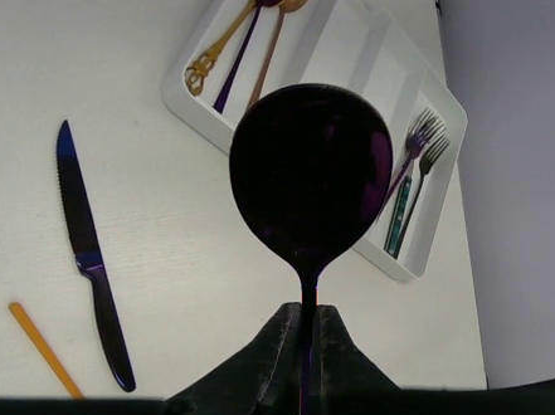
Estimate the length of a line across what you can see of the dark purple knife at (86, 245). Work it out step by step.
Real size ~ 19.9 cm
Edges: (58, 137), (123, 389)
Size in pixels = sqrt((123 - 58)**2 + (389 - 137)**2) = 260 px
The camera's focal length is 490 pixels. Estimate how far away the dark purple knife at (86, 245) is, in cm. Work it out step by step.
Distance from the camera = focal length * real size / size in pixels = 490 * 19.9 / 260 = 37.5 cm
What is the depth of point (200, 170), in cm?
44.3
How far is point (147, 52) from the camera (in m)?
0.413
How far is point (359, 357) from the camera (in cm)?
10.1
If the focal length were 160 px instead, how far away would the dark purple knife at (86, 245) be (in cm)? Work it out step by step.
Distance from the camera = focal length * real size / size in pixels = 160 * 19.9 / 260 = 12.2 cm
